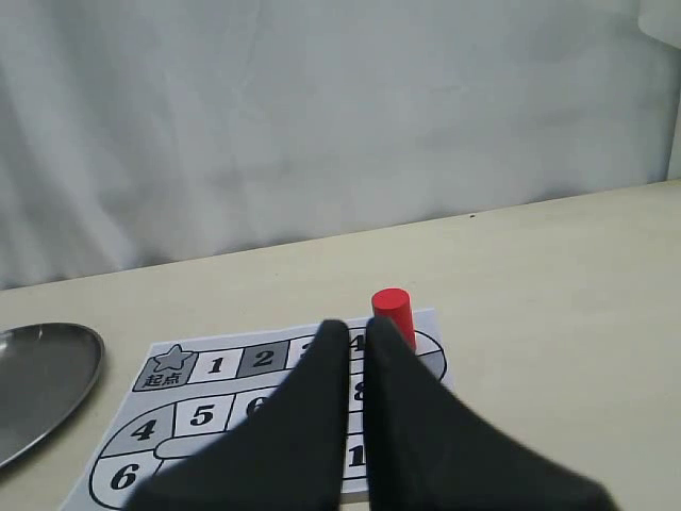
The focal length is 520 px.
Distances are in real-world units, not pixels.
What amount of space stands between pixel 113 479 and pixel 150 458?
2.9 centimetres

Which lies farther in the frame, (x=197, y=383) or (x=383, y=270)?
(x=383, y=270)

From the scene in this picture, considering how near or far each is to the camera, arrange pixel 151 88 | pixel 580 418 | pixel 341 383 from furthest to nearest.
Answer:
pixel 151 88 → pixel 580 418 → pixel 341 383

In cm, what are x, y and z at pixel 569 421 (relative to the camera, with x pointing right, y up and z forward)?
(16.2, -13.1, 37.3)

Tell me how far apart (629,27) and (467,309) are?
0.42 meters

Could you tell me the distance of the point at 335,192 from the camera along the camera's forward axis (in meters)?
0.73

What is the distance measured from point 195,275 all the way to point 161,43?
29.7cm

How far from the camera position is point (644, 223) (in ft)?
2.05

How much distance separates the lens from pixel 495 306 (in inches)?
20.36

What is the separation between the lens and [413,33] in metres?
0.65

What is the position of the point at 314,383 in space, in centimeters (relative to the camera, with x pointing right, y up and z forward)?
(-0.4, -2.5, 8.7)

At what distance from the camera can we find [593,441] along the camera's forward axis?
35.4 cm

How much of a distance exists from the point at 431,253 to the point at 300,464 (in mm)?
591

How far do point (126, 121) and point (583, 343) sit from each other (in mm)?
592

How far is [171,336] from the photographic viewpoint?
22.57 inches

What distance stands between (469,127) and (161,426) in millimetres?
508

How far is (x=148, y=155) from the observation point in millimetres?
709

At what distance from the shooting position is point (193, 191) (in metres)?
0.73

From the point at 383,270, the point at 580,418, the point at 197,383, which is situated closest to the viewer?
the point at 580,418

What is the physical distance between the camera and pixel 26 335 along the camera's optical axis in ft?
2.01

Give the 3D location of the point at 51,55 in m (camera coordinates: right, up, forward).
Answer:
(-0.354, 0.219, 0.651)

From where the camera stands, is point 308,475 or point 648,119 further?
point 648,119
